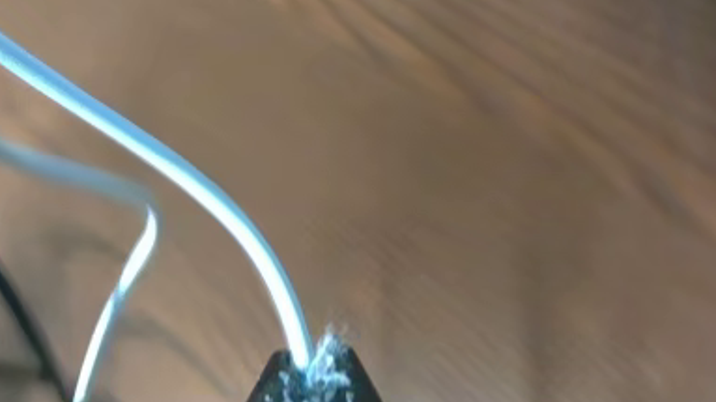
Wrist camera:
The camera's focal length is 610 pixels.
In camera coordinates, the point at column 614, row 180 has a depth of 25.4cm.
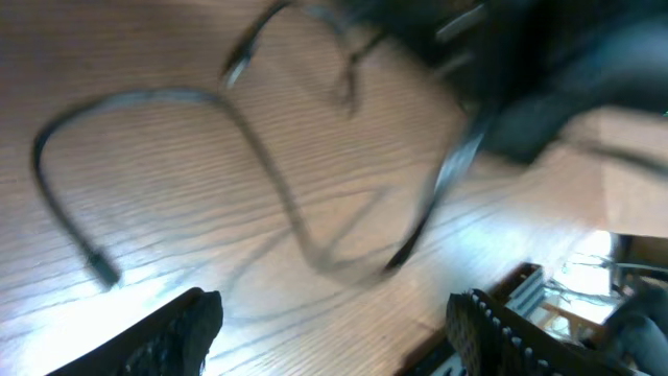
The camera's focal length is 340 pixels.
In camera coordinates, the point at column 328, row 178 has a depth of 31.0cm.
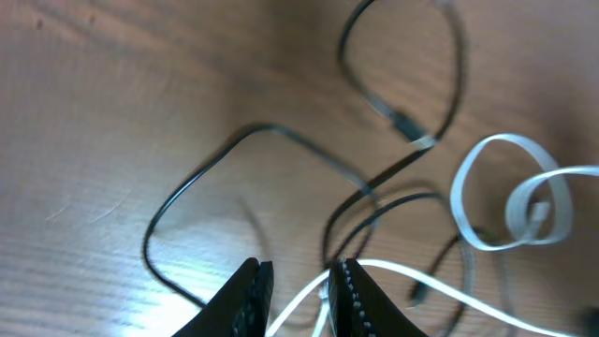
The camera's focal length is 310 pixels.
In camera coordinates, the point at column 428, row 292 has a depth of 25.6cm.
